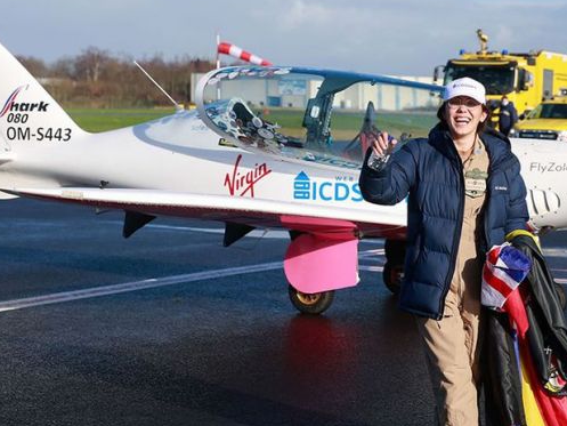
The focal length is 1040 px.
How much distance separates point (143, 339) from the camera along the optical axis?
7.87 m

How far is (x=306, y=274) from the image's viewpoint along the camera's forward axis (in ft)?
28.1

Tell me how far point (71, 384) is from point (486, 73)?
22.6 meters

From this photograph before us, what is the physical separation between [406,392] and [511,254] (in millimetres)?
2059

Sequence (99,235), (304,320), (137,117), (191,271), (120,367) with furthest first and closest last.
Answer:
(137,117) > (99,235) > (191,271) > (304,320) > (120,367)

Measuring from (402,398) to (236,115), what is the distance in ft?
11.7

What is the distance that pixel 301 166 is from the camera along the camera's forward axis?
8680 millimetres

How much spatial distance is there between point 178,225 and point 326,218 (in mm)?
6923

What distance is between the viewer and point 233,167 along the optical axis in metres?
9.00

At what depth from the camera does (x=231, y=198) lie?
319 inches

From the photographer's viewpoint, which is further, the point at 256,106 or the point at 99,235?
the point at 99,235

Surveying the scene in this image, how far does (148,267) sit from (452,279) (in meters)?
6.78

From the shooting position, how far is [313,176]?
28.2 ft

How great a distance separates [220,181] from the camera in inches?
357

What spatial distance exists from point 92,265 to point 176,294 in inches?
74.6

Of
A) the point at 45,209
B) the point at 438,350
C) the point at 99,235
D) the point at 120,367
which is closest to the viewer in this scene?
the point at 438,350

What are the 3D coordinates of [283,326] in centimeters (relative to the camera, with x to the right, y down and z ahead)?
(0, 91, 836)

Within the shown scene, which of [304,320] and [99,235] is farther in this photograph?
[99,235]

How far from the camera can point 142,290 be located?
9.83 meters

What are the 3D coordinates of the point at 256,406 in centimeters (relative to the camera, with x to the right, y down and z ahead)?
(-16, 114, 615)

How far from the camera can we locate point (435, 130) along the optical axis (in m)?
4.86

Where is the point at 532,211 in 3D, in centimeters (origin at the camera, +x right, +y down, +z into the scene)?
(198, -1, 821)

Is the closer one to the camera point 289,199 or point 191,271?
point 289,199
